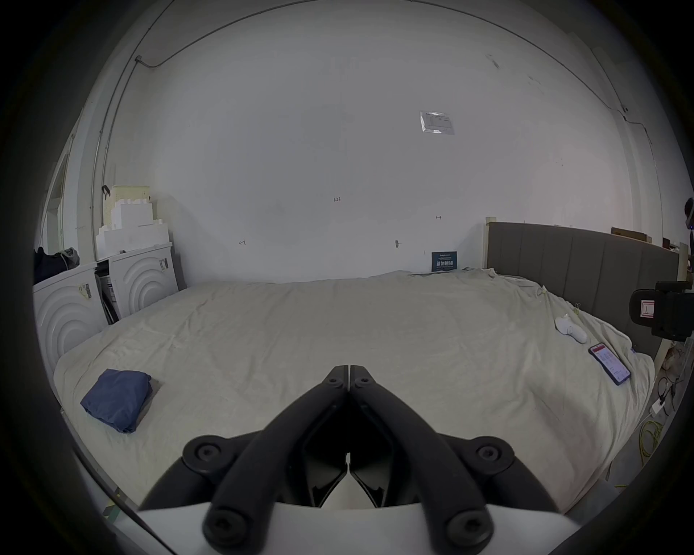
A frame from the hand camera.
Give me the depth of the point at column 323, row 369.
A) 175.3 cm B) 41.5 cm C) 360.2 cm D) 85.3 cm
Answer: B) 41.5 cm
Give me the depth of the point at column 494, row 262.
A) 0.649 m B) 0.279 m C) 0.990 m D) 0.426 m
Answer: C) 0.990 m
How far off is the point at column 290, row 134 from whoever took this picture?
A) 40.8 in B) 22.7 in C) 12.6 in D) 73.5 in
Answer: A) 40.8 in
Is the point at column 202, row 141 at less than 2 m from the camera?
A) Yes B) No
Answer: A) Yes
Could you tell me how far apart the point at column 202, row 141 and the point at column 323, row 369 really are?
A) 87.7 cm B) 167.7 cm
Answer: B) 167.7 cm
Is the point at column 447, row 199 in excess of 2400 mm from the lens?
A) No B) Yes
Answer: A) No
